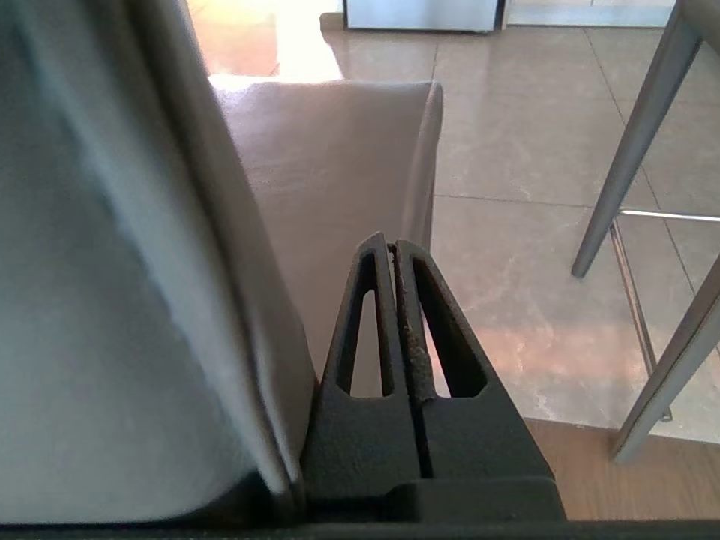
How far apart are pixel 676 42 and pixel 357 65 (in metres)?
1.27

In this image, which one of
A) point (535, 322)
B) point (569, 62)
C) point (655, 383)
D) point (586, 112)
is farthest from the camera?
point (569, 62)

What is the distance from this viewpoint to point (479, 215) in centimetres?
120.1

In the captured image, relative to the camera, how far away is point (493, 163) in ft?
4.43

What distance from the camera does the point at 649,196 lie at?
49.01 inches

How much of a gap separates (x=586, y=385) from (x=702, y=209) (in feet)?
2.19

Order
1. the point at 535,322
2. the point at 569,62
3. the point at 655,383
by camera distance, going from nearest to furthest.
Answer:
the point at 655,383, the point at 535,322, the point at 569,62

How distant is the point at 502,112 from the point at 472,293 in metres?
0.78

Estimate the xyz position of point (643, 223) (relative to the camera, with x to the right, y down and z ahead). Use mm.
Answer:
(692, -114, 1174)

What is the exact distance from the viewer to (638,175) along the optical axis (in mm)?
1301

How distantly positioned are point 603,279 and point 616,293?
0.04m

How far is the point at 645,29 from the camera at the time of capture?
1.97 meters

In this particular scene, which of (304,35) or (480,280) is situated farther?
(304,35)

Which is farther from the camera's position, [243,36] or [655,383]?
[243,36]

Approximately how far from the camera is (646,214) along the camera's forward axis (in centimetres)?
119.6

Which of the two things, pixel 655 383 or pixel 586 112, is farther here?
pixel 586 112

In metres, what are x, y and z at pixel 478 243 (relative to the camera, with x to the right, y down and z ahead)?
(0.277, -0.062, 1.132)

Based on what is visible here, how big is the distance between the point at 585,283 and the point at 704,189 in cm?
53.0

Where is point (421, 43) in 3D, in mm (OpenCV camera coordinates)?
(246, -910, 1933)

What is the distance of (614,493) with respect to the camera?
0.74 meters

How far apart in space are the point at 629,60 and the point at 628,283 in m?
1.19

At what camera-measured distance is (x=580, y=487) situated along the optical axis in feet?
2.46

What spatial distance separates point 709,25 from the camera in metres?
0.61
